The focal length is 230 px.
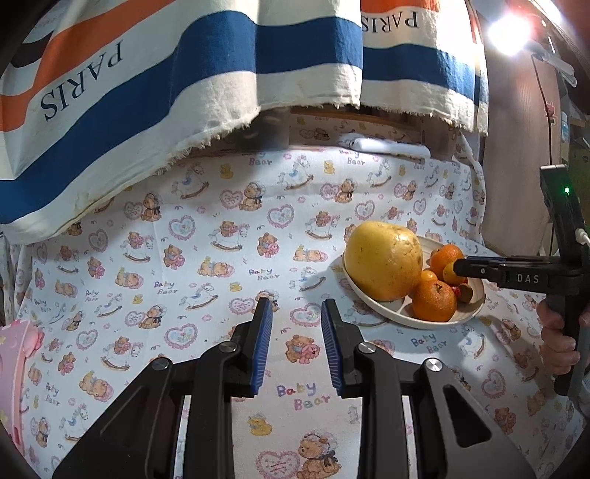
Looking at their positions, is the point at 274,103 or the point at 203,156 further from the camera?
the point at 203,156

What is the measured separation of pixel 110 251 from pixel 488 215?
71.1 centimetres

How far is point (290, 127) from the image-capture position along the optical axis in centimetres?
36.3

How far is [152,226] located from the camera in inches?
9.86

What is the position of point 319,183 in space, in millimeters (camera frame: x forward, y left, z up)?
(293, -35, 83)

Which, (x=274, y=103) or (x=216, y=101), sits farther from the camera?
(x=274, y=103)

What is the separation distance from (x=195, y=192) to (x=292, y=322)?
0.611 ft

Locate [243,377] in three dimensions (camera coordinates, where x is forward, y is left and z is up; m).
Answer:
(0.068, 0.017, -0.046)

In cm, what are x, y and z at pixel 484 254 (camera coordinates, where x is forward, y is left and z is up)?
(35.6, -40.8, -1.7)

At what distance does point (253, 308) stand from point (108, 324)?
0.597 ft

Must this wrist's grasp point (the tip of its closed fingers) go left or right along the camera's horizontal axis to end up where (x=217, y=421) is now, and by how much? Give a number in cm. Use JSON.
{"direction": "left", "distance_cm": 2.0}

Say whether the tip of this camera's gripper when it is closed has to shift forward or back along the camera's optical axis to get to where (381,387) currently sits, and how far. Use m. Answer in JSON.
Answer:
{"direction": "back", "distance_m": 0.075}

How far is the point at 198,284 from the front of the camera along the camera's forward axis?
26.5 centimetres

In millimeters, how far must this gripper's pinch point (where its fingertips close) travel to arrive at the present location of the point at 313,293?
128

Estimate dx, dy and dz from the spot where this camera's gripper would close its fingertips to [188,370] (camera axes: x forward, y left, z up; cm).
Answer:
(-6.1, 3.9, -1.2)

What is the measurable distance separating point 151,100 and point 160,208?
0.451 feet

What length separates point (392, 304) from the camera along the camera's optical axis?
222mm

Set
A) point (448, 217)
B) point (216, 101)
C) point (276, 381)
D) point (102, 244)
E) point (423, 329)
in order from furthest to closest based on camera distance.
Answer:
point (448, 217) > point (102, 244) > point (423, 329) > point (276, 381) > point (216, 101)

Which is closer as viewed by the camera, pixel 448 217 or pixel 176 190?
pixel 176 190

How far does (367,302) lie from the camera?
20.8cm

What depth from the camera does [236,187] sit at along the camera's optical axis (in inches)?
10.30

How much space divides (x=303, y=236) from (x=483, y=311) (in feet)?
0.899

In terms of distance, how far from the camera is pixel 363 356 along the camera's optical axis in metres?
0.073

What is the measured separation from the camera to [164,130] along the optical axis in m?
0.160

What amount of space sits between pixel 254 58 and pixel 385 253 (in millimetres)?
236

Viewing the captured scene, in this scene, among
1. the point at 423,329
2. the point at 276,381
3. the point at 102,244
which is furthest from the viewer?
the point at 102,244

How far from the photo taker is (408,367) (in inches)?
2.71
